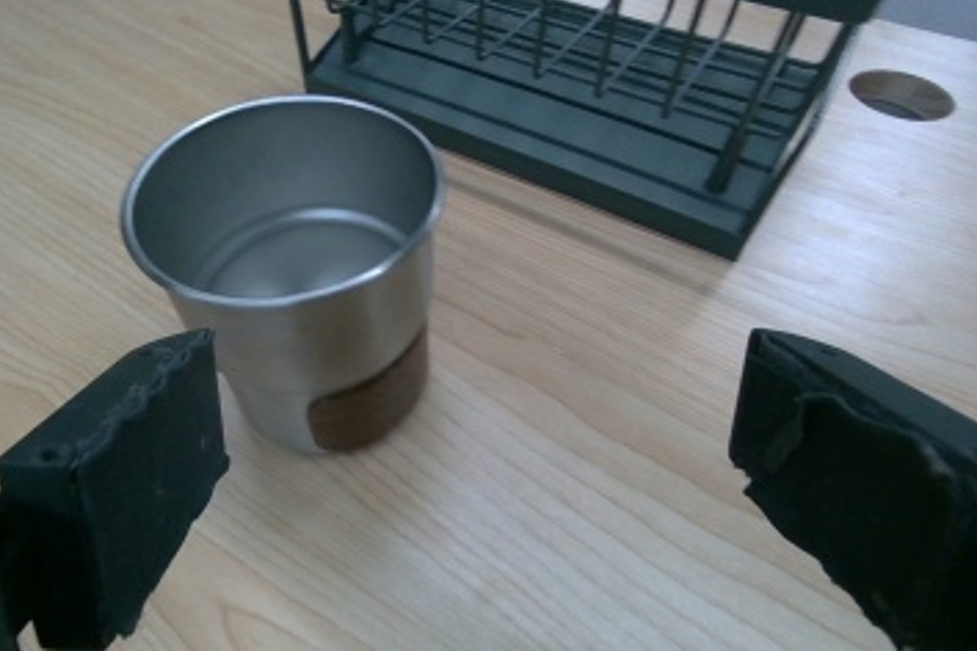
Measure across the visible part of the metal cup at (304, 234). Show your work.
Physical size ~ 10.0 cm
Edges: (218, 114), (418, 392)
Size in pixels = sqrt((418 - 218)**2 + (392 - 114)**2) = 342 px
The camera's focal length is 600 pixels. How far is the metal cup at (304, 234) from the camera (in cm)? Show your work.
Depth = focal length * physical size / size in pixels = 600 * 10.0 / 342 = 17.5 cm
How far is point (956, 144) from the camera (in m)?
0.287
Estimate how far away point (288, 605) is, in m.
0.166
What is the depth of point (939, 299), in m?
0.228
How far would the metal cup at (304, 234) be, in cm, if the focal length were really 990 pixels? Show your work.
Depth = focal length * physical size / size in pixels = 990 * 10.0 / 342 = 28.9 cm
